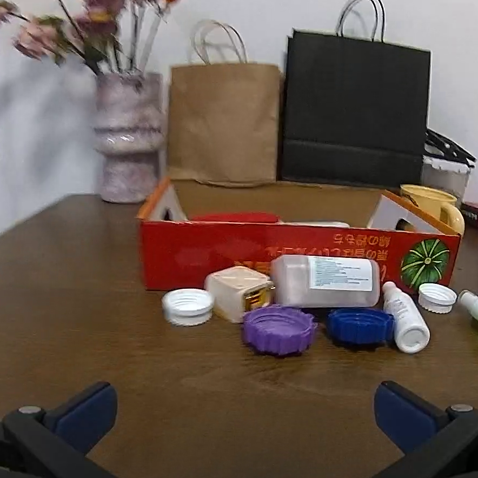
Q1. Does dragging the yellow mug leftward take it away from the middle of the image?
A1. No.

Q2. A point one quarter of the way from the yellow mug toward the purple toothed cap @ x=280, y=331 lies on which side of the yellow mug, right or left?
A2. Left.

